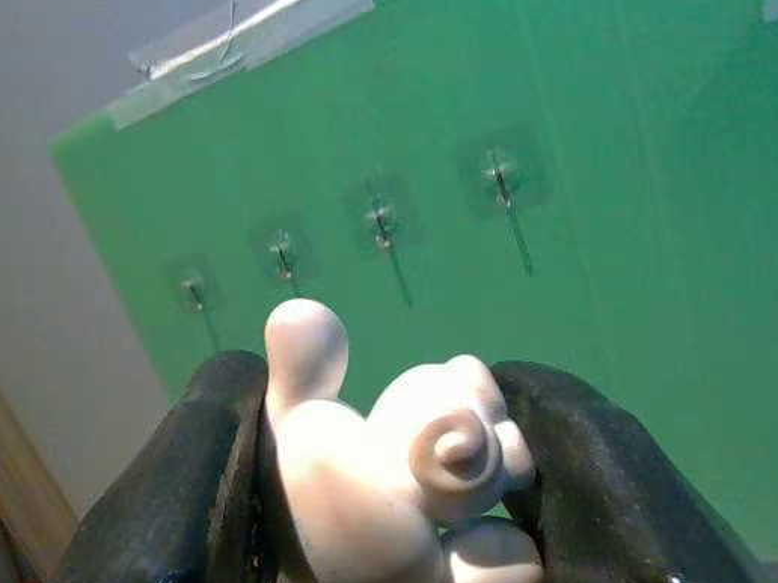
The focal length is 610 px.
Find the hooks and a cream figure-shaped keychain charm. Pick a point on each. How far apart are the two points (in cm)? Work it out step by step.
Hooks: pixel (377, 225), depth: about 43.0 cm
Cream figure-shaped keychain charm: pixel (374, 515), depth: about 7.1 cm
Offset across the image: about 9.6 cm
Depth offset = 43.0 - 7.1 = 35.9 cm
Distance = sqrt(offset across the image^2 + depth offset^2) = sqrt(9.6^2 + 35.9^2) = 37.2 cm
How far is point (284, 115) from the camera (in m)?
0.43
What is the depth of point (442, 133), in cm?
38.7
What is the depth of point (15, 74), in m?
0.54
